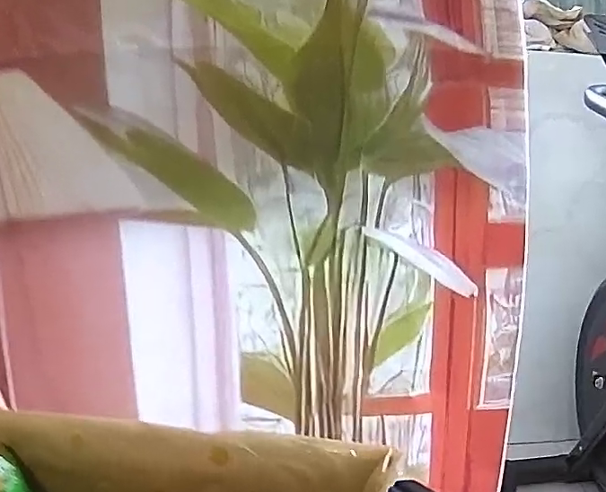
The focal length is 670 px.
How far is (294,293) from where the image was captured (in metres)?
0.562

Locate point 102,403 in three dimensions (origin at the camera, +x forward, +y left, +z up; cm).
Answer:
(53.5, 16.7, -13.3)

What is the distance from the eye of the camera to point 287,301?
0.562 m

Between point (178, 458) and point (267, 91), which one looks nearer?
point (178, 458)

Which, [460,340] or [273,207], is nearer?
[273,207]

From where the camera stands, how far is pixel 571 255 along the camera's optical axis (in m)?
1.516

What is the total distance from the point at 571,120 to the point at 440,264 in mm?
1050

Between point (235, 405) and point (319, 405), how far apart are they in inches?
2.95

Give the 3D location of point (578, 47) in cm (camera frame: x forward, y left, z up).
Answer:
(144.1, -66.3, 47.2)

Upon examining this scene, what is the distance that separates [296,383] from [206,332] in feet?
0.309

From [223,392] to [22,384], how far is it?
0.567 feet

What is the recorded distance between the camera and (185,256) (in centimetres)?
53.3

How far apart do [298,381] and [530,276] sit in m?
1.106

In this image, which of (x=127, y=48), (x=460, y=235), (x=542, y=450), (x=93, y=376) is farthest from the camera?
(x=542, y=450)

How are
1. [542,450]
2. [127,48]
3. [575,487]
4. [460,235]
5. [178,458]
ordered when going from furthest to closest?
1. [542,450]
2. [575,487]
3. [460,235]
4. [127,48]
5. [178,458]

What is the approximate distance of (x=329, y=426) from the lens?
0.591 m

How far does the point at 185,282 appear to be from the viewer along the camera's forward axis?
537 millimetres

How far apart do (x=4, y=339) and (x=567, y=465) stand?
4.384ft

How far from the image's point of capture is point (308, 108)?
539 millimetres

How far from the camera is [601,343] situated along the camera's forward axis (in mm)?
1355

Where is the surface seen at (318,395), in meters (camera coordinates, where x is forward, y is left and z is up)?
(0.582, -0.015, -0.131)

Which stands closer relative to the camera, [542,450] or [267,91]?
[267,91]

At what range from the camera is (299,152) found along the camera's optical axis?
0.543 meters
